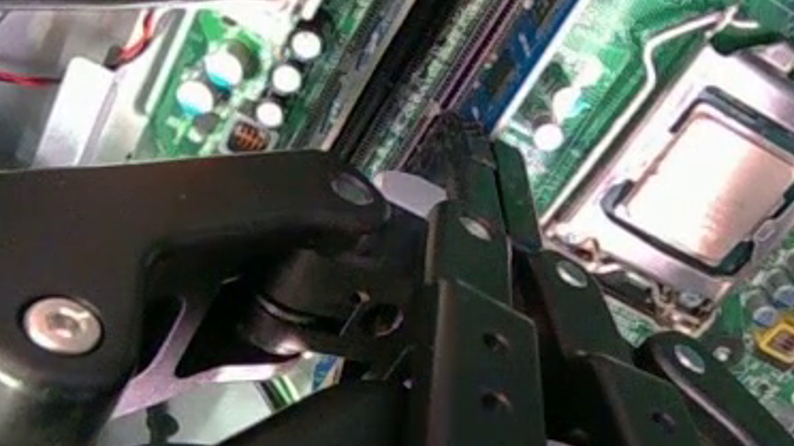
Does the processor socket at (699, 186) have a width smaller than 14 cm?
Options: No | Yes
Yes

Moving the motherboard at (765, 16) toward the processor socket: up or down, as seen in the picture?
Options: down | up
down

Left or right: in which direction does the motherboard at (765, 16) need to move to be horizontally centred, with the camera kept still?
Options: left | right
left

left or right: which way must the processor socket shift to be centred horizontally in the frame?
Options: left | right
left

